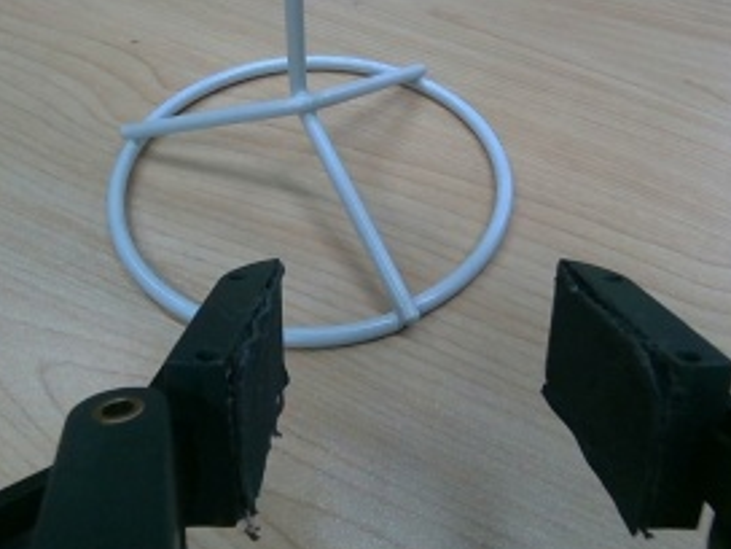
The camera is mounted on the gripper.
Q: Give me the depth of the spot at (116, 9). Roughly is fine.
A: Around 11 inches
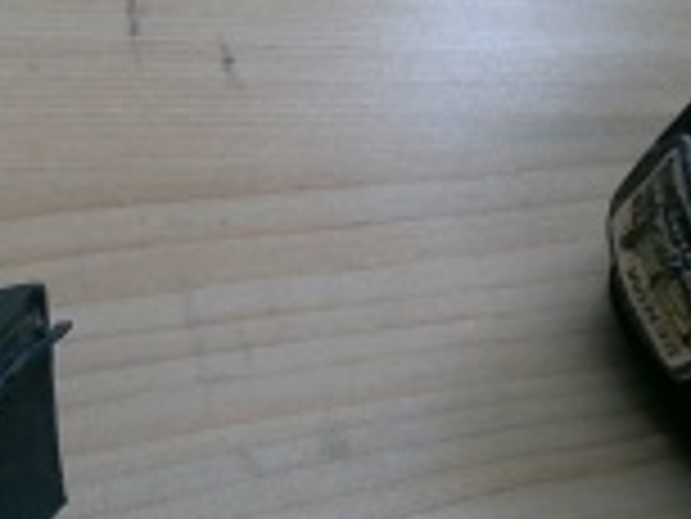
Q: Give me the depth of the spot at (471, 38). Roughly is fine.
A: Around 10 inches
